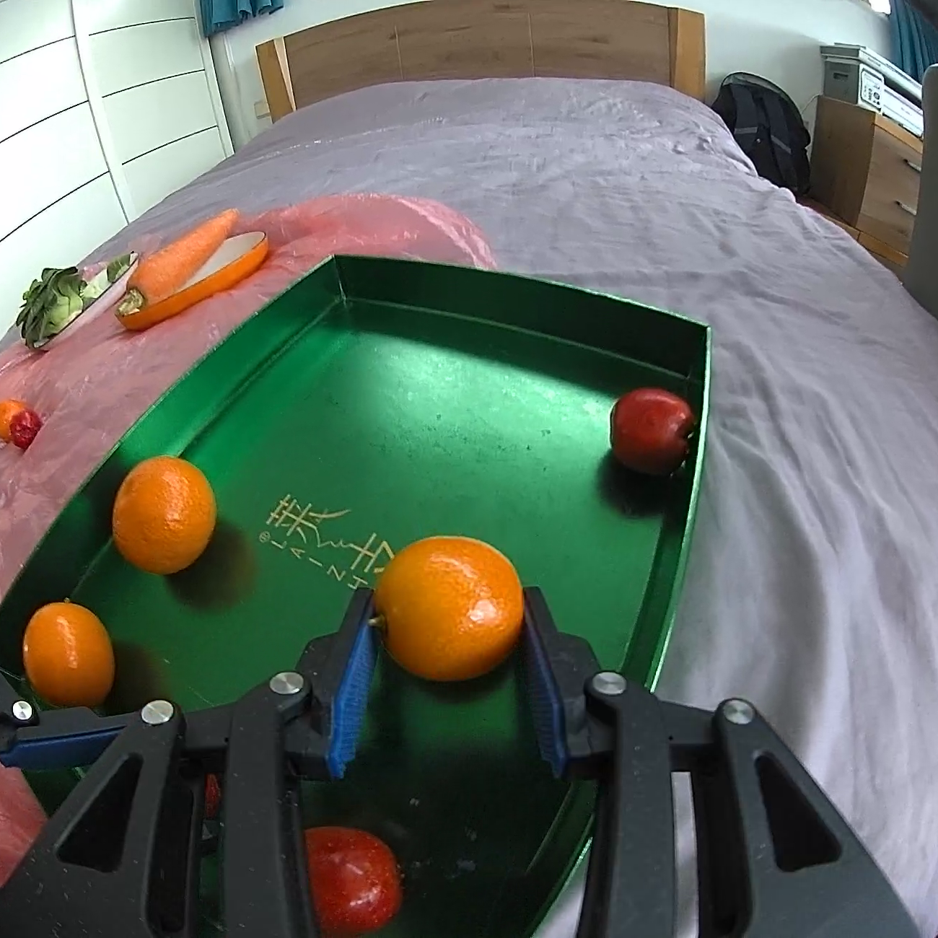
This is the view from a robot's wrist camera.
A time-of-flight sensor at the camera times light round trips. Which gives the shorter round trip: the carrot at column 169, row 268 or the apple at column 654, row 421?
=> the apple
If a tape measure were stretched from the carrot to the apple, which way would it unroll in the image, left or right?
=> right
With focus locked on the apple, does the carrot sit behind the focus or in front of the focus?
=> behind the focus
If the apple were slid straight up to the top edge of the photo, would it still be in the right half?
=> yes
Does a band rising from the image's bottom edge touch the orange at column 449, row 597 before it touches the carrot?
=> yes
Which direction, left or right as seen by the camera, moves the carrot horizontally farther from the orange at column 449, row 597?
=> left
